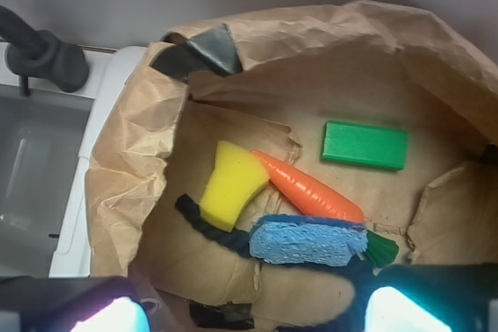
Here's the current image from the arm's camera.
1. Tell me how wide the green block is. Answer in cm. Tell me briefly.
Close to 3.1 centimeters.
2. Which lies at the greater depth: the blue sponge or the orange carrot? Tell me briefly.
I'd go with the orange carrot.
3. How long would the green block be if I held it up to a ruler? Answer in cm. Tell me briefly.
That's around 6.3 centimeters.
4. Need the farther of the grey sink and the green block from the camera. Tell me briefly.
I think the grey sink.
